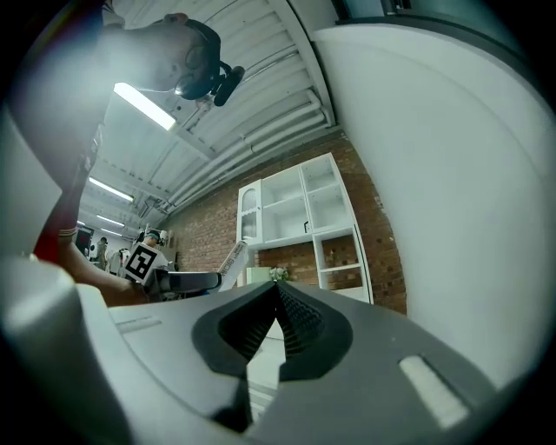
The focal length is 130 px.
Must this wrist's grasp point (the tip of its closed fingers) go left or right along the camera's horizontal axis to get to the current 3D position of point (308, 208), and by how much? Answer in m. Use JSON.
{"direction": "right", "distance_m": 0.225}

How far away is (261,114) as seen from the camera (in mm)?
1458

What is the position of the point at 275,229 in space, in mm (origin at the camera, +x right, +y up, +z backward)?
(-34, -101, -1272)

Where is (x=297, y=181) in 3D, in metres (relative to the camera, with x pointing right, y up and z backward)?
(0.189, 0.398, -1.328)

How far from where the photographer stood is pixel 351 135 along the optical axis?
1.15 meters

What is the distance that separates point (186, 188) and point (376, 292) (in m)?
3.02

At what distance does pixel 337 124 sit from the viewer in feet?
4.67

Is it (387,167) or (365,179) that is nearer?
(387,167)

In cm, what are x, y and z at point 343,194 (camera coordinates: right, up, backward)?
(47.4, 18.7, -90.5)

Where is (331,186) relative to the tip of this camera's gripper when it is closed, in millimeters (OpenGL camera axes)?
(395, 300, -822)

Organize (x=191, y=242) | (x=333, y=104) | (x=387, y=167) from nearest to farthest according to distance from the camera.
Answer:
(x=387, y=167), (x=333, y=104), (x=191, y=242)

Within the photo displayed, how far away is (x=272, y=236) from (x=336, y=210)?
61.4cm

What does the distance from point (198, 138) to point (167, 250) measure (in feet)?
7.21

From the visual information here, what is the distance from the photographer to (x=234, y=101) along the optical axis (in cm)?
125.1

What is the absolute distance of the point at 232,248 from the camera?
162.6 cm

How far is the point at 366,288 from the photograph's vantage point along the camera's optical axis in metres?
0.64

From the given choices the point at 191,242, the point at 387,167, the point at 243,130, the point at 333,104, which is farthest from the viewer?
the point at 191,242

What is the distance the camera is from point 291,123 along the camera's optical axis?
1341mm

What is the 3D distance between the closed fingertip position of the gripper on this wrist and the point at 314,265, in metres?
1.10

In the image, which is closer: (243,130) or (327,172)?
(327,172)

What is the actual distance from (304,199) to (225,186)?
1646mm

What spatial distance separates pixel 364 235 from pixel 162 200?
13.828 feet

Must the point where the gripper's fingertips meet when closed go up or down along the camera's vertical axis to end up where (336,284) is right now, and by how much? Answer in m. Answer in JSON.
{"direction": "down", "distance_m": 0.480}

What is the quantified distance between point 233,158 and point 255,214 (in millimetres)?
1081

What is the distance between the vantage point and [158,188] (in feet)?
8.16

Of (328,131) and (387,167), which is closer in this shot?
(387,167)

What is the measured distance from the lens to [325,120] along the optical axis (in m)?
1.27
